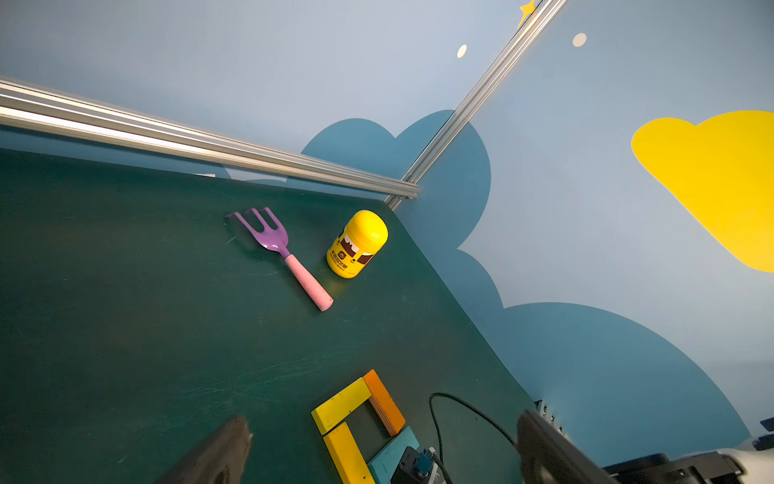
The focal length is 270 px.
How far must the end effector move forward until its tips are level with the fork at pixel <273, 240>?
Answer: That'd be 32.8 cm.
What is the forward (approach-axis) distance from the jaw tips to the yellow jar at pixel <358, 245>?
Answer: About 34.9 cm.
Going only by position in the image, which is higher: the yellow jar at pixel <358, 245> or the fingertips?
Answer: The yellow jar at pixel <358, 245> is higher in the image.
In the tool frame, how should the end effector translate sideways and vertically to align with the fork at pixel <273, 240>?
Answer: It's 17.0 cm to the left and 8.1 cm down in the gripper's frame.
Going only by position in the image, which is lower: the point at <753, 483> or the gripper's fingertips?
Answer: The point at <753, 483> is lower in the image.
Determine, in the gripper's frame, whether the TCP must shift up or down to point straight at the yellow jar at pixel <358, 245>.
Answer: It's down.
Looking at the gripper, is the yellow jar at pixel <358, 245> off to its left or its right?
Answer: Left.
